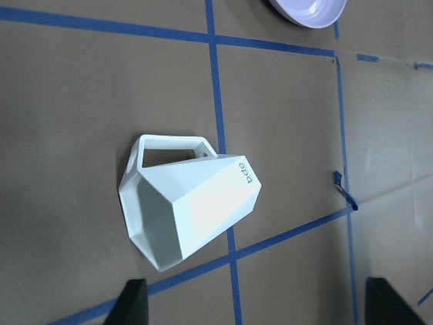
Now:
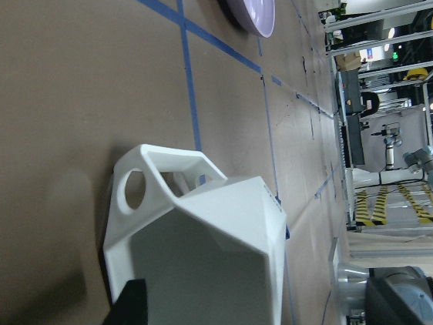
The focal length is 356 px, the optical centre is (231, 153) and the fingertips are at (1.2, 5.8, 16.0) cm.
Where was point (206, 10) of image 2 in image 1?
[247, 20]
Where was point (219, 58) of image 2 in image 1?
[260, 57]
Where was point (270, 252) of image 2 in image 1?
[173, 203]
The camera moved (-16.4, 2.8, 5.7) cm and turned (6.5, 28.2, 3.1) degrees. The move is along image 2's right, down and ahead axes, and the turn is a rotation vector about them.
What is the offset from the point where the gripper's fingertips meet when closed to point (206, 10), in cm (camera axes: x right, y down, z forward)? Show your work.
Match in image 1: (247, 20)
Lens distortion: small
Corrected for the turn = (247, 20) rotated by (-6.5, -28.2, -3.1) degrees = (56, 57)
Disparity in x = 56 − 206 = -150 px
Pixels from centre = 56 − 231 = -175 px
Depth = (focal length × move right − pixels from centre × move ahead) / disparity = (356 × (-16.4) − (-175) × 5.7) / (-150) = (-5838.4 − (-997.5)) / (-150) = -4840.9 / (-150) = 32.3 cm
Right of the camera = (x − centre x) × depth / focal length = (206 − 231) × 32.3 / 356 = -2.3 cm
Down from the camera = (y − centre y) × depth / focal length = (10 − 153) × 32.3 / 356 = -13.0 cm
Offset = (right, down, depth) − fingertips = (-2.3, -13.0, 32.3) − (1.2, 5.8, 16.0) = (-3.5, -18.8, 16.3) cm
If I closed now, would that point be between the fingertips? no
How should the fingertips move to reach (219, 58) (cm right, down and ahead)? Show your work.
Match in image 1: (260, 57)
Lens distortion: small
Corrected for the turn = (260, 57) rotated by (-6.5, -28.2, -3.1) degrees = (73, 97)
Disparity in x = 73 − 219 = -146 px
Pixels from centre = 73 − 231 = -158 px
Depth = (focal length × move right − pixels from centre × move ahead) / disparity = (356 × (-16.4) − (-158) × 5.7) / (-146) = (-5838.4 − (-900.6)) / (-146) = -4937.8 / (-146) = 33.8 cm
Right of the camera = (x − centre x) × depth / focal length = (219 − 231) × 33.8 / 356 = -1.1 cm
Down from the camera = (y − centre y) × depth / focal length = (58 − 153) × 33.8 / 356 = -9.0 cm
Offset = (right, down, depth) − fingertips = (-1.1, -9.0, 33.8) − (1.2, 5.8, 16.0) = (-2.3, -14.8, 17.8) cm
If I closed now, would that point be between the fingertips? no
